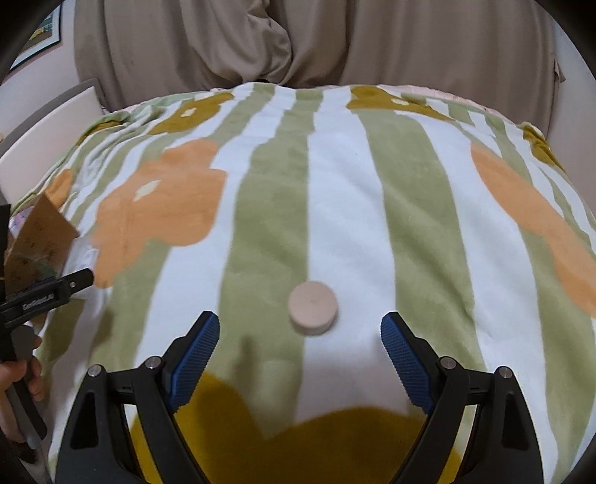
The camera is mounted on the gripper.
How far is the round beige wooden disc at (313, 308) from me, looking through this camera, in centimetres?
Approximately 14.5 cm

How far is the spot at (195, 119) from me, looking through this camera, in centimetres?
Approximately 46.1 cm

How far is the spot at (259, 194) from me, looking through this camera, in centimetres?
Approximately 21.2 cm

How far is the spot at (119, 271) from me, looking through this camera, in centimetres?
Approximately 18.7 cm

